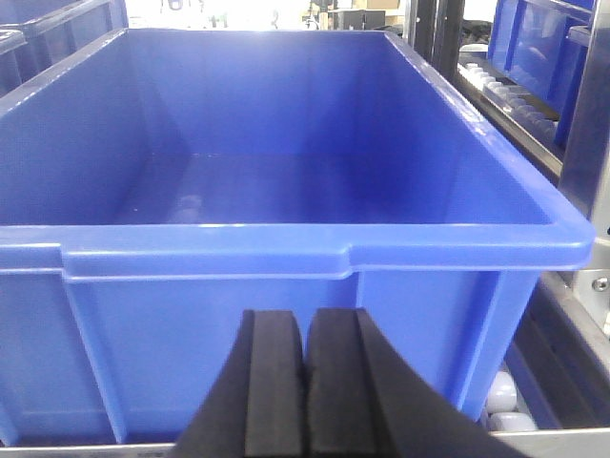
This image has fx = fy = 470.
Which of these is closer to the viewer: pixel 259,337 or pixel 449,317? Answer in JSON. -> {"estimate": "pixel 259,337"}
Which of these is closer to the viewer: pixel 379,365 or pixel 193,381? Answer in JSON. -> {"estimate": "pixel 379,365"}
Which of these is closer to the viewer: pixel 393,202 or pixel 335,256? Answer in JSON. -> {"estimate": "pixel 335,256"}
